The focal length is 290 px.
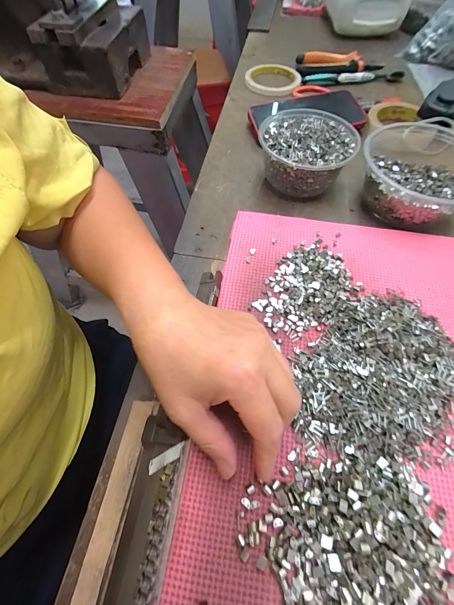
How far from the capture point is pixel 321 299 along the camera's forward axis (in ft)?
0.871

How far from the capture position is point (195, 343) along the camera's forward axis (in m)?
0.170

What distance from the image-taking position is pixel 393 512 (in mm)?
183

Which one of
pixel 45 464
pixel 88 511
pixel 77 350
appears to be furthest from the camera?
pixel 77 350

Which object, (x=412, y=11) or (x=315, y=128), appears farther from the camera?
(x=412, y=11)

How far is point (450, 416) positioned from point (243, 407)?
17.5 centimetres

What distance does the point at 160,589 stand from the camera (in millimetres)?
174

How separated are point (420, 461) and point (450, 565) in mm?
57

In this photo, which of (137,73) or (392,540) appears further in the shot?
(137,73)

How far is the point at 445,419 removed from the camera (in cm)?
22.0

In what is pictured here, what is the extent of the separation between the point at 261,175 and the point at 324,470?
347 millimetres

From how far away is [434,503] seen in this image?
196 mm

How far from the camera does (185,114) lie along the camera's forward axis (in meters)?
0.756

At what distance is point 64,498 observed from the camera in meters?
0.378

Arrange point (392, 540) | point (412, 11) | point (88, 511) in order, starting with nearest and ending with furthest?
point (392, 540)
point (88, 511)
point (412, 11)

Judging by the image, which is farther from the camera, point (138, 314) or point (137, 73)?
point (137, 73)

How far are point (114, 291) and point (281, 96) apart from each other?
47.4cm

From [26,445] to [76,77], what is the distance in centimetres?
60.4

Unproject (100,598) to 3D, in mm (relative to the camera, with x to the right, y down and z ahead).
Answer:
(-80, 186, 182)

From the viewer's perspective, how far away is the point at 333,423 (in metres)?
0.212

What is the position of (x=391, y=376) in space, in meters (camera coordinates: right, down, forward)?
(0.121, 0.054, 0.213)

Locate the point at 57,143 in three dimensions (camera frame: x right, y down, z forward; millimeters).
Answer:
(-142, -133, 242)

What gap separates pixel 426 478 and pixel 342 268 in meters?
0.180
